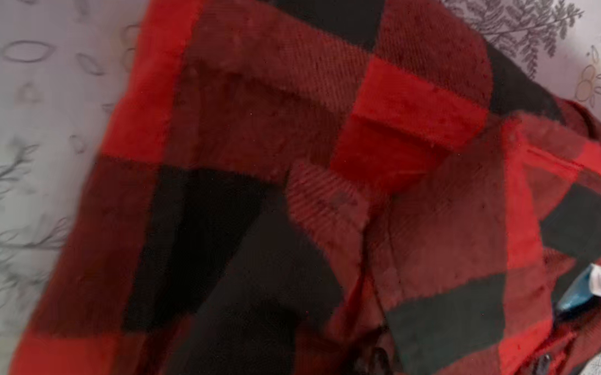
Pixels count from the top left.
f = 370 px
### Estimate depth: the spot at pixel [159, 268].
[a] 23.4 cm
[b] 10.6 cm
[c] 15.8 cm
b

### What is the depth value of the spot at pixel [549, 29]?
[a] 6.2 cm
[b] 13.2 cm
b

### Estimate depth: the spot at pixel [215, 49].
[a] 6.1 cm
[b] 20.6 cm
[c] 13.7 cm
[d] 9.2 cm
d

